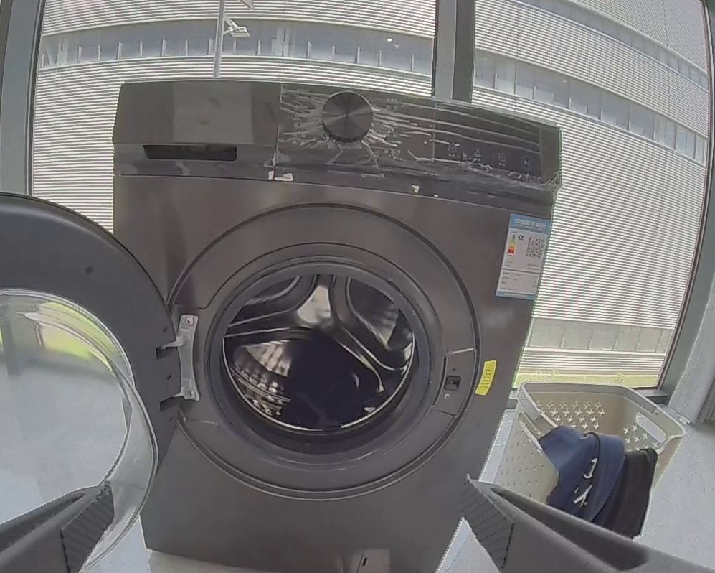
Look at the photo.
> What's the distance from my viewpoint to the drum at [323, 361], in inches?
The depth is 21.7 in.
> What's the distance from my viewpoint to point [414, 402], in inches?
The depth is 21.1 in.
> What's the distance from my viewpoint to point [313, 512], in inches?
The depth is 22.1 in.
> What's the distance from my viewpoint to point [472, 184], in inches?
The depth is 18.1 in.
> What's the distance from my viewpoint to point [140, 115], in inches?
The depth is 15.1 in.
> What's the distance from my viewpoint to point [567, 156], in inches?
The depth is 51.4 in.
